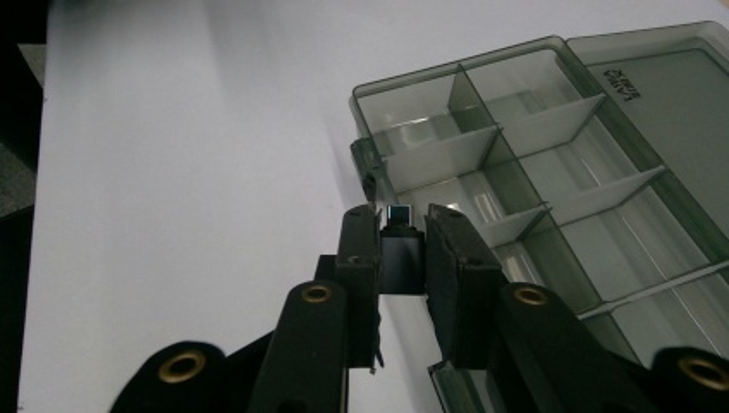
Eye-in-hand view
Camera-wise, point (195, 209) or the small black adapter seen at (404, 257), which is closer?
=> small black adapter seen at (404, 257)
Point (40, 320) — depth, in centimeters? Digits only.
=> 19.9
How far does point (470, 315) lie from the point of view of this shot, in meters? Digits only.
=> 0.072
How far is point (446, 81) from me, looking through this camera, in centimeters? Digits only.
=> 21.8
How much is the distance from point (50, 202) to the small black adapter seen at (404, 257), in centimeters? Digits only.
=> 24.9
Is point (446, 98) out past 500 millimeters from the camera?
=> no
